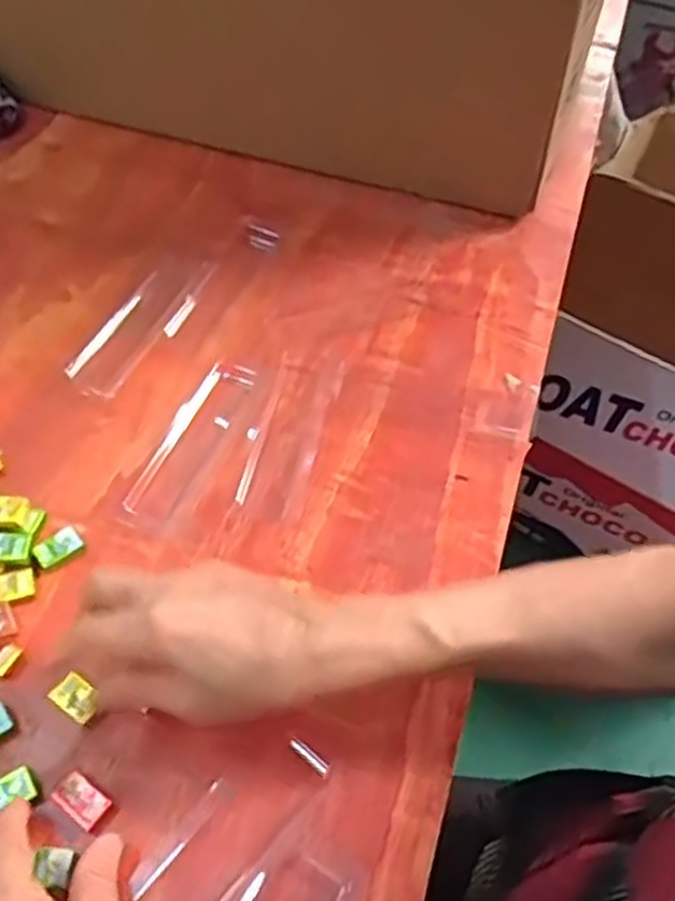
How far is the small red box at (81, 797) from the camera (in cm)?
38.4
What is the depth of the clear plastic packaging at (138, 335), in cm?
55.4
